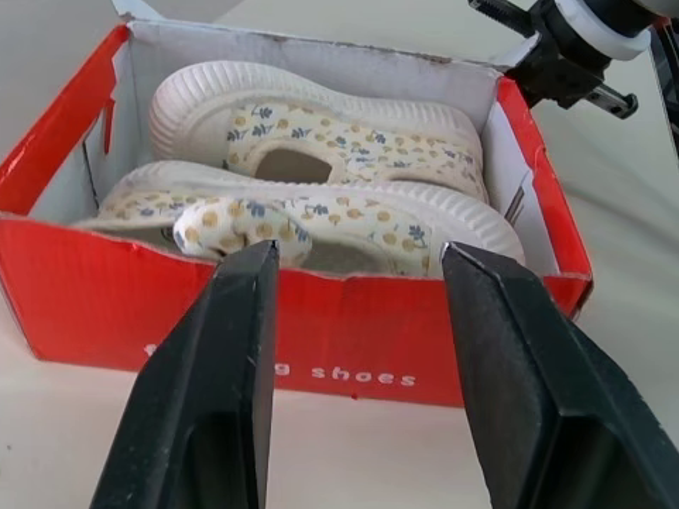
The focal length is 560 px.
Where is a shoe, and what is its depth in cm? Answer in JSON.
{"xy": [250, 119], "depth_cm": 25.4}
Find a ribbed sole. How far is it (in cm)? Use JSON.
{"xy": [456, 213], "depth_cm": 20.1}
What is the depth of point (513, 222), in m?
0.24
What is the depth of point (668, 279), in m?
0.29
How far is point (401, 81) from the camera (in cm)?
28.8
